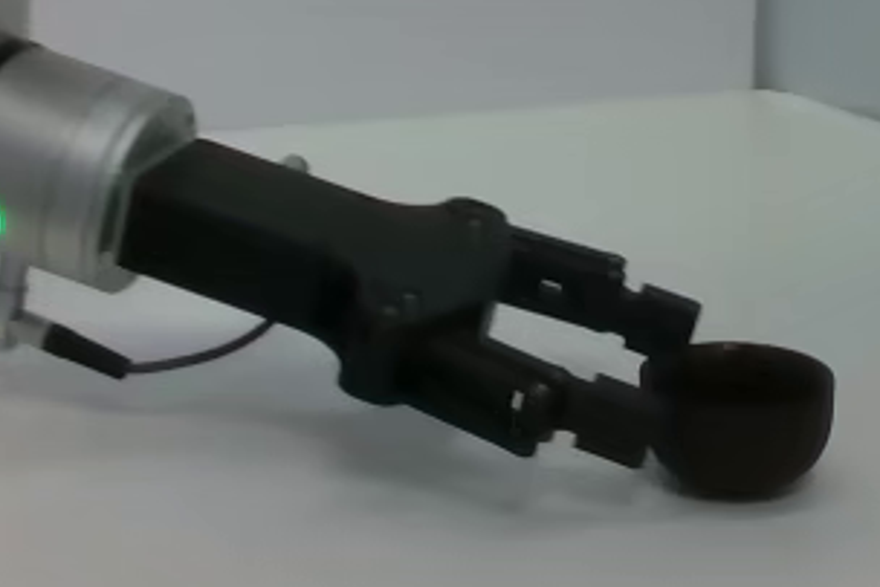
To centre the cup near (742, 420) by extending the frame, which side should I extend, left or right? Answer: right
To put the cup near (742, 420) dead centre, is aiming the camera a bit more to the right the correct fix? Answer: yes
